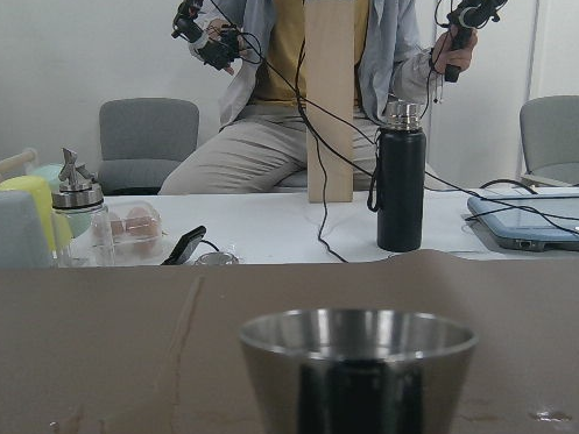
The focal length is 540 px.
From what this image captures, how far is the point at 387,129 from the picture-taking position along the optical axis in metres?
0.820

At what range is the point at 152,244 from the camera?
84.6 centimetres

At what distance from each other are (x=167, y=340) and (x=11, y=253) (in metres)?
0.279

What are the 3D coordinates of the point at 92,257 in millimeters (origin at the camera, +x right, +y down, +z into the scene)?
(-210, 44, 584)

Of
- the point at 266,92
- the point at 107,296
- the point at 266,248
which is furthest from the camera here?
the point at 266,92

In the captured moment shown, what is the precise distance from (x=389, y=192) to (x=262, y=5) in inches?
32.21

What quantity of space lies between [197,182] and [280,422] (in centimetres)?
112.4

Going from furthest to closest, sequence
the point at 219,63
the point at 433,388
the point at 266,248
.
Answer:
the point at 219,63 → the point at 266,248 → the point at 433,388

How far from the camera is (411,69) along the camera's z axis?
1.442 metres

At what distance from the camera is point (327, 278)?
492 millimetres

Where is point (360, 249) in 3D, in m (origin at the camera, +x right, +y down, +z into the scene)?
(0.114, 0.052, 0.861)

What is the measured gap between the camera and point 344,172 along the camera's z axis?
1109 mm

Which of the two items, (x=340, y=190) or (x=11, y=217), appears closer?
(x=11, y=217)

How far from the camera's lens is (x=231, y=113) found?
1.488 metres

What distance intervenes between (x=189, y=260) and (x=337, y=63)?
50.3 cm

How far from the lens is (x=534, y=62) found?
2.361 m

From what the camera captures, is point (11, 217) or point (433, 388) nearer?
point (433, 388)

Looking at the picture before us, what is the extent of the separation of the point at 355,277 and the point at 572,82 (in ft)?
7.650

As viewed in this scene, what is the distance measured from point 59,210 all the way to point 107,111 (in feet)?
5.917

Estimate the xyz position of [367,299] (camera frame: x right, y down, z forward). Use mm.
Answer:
(65, 69, 448)

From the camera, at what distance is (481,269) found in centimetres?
50.2

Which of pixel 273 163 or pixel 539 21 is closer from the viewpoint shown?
pixel 273 163

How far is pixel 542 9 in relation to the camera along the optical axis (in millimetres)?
2301
